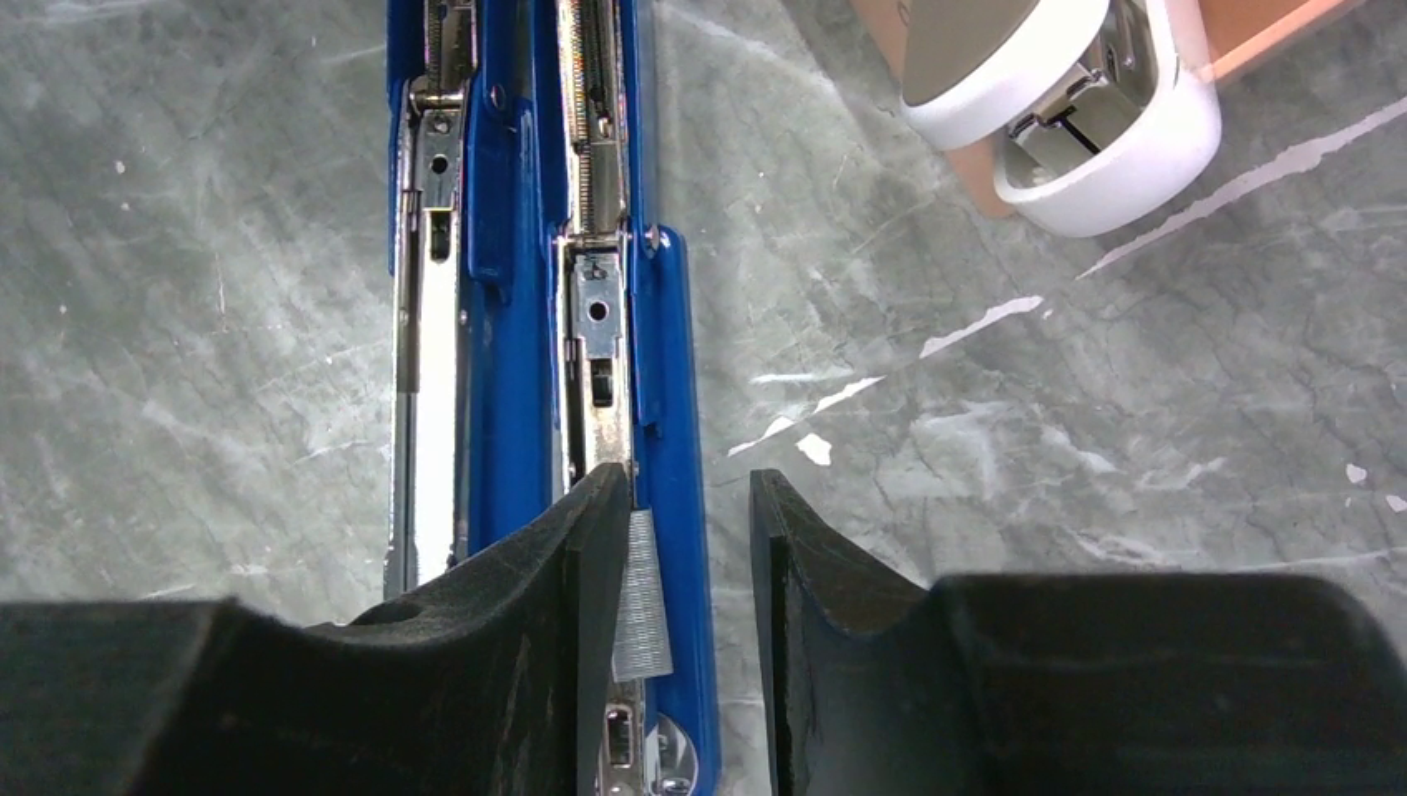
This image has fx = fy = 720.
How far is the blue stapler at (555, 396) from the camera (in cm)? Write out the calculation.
True span ≈ 6.8 cm
Endpoints: (398, 406), (694, 388)
Span in the image = sqrt((694 - 398)^2 + (406 - 388)^2) = 297 px
Distance = focal length * true span / span in the image = 720 * 6.8 / 297 = 16.5 cm
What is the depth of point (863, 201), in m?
0.174
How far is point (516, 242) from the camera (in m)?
0.176
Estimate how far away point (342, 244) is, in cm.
19.3
